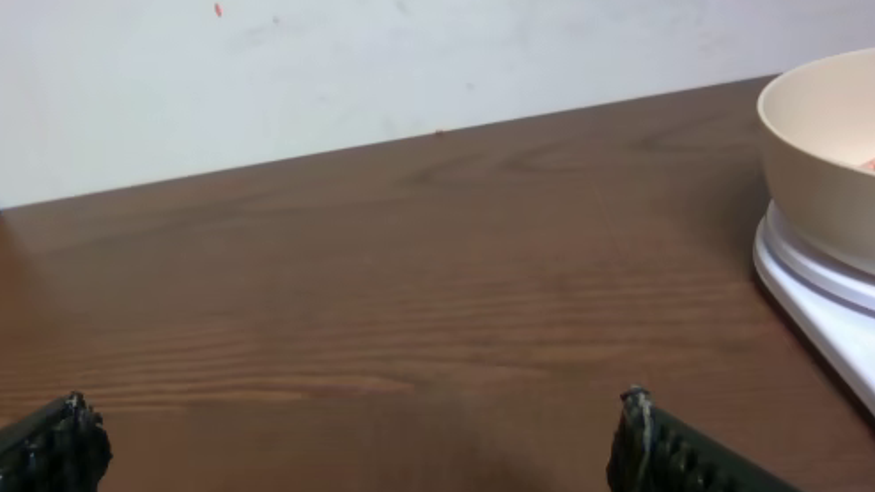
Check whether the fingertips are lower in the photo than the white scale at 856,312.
Yes.
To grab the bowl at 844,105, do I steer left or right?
Right.
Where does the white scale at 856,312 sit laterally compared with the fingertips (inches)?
Around 9.2 inches right.
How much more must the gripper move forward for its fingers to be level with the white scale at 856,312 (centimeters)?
Looks like 15.5 centimeters.
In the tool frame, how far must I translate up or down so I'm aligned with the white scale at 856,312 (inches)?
It's 3.1 inches down.
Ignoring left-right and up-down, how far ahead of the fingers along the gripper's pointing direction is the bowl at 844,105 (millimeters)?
I'd say 257 millimeters.
